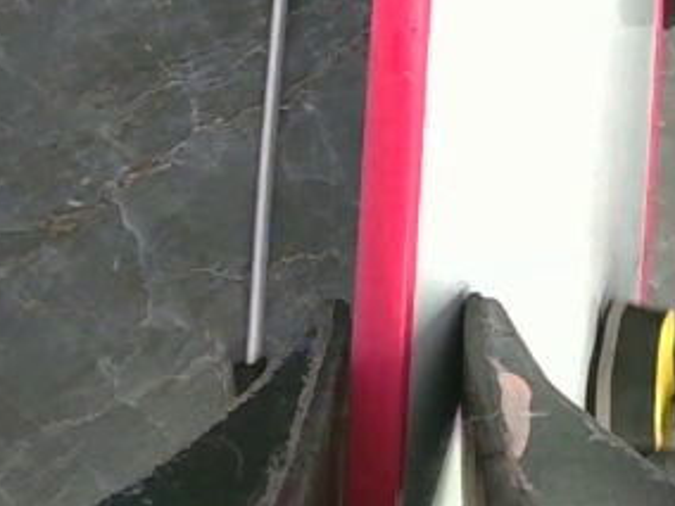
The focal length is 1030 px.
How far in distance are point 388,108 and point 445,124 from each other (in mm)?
11

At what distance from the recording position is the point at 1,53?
0.29m

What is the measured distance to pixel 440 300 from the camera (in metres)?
0.13

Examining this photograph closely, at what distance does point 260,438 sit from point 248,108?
23.9 cm

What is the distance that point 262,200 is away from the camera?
0.33 metres

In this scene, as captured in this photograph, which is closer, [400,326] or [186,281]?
[400,326]

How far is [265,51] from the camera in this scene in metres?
0.33

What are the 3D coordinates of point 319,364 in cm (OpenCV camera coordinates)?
(-0.2, 1.2, 11.5)

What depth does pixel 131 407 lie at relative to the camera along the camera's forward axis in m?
0.32

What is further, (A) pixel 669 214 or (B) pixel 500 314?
(A) pixel 669 214

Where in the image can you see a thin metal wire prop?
(267, 165)

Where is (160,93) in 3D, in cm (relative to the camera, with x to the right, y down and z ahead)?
(-5.3, -4.8, 31.2)

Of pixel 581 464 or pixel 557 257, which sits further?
pixel 557 257

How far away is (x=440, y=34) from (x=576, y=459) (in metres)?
0.06

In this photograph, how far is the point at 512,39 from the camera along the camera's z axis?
15.6cm

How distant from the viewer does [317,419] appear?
10.0 cm

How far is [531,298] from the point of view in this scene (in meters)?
0.18

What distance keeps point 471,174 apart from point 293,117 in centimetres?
19.7
